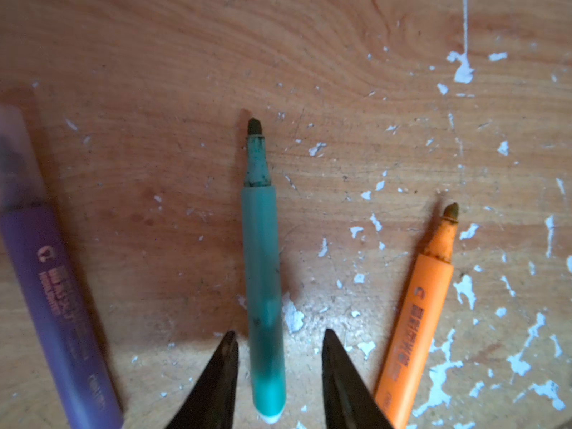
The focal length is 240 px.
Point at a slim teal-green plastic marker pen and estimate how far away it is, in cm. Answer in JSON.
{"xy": [259, 194], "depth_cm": 9.7}
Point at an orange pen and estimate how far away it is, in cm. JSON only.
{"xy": [432, 271], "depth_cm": 11.4}
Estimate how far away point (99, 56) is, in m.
0.096
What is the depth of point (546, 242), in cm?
13.6
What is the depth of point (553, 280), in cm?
14.0
